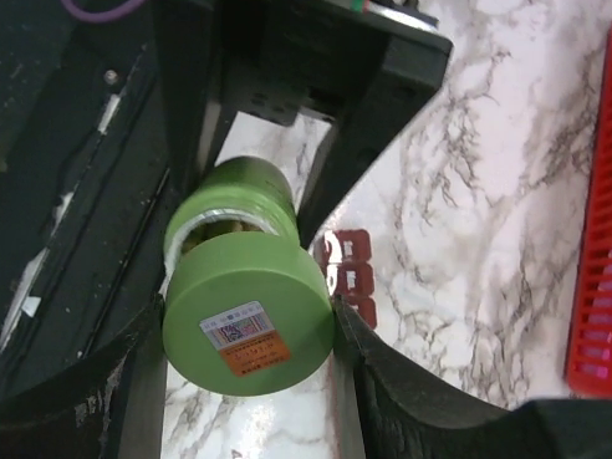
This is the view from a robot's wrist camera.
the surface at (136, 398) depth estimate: 0.09 metres
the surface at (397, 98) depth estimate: 0.17 metres
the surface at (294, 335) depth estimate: 0.14 metres
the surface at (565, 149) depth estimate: 0.49 metres
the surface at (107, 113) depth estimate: 0.41 metres
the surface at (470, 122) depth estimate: 0.48 metres
